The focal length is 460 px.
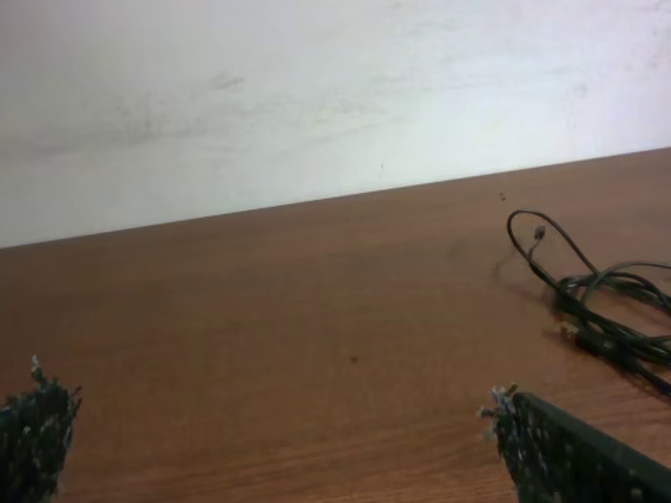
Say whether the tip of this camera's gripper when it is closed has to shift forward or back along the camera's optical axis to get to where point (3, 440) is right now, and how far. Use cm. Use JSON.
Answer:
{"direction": "back", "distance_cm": 2.7}

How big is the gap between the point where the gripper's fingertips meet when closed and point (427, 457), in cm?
21.3

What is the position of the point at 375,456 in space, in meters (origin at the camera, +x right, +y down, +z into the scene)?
(0.024, 0.125, 0.280)

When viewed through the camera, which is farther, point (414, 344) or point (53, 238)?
point (53, 238)

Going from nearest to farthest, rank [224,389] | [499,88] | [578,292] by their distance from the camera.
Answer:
[224,389] → [578,292] → [499,88]

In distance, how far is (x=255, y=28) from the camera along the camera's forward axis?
519 mm

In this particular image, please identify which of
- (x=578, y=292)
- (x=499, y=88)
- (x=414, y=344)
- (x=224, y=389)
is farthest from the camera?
(x=499, y=88)

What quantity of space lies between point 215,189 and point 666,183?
1.821 feet

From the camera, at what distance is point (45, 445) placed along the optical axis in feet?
0.263

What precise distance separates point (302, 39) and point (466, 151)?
0.263 meters

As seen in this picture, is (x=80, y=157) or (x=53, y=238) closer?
(x=80, y=157)

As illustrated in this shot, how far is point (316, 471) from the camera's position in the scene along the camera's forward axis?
0.898 feet

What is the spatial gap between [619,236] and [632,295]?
105 millimetres

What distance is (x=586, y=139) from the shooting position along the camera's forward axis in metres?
0.649

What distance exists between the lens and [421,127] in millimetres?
606

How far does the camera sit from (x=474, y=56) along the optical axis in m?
0.573

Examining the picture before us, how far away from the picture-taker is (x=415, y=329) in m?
0.380

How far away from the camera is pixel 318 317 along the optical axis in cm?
40.4

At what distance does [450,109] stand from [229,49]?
288 mm

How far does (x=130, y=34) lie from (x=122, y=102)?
80mm

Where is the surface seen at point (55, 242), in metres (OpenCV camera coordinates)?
(-0.389, -0.013, 0.596)

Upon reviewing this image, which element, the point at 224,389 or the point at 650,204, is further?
the point at 650,204

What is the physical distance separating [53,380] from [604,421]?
1.329 ft

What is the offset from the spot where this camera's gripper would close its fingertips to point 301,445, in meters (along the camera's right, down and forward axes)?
(-0.013, 0.090, 0.195)

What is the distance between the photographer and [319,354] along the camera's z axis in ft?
1.193

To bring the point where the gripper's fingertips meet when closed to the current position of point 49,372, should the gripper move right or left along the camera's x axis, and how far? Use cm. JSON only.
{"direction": "left", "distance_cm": 23.6}

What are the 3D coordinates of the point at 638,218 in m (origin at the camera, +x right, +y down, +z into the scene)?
(0.319, -0.035, 0.508)
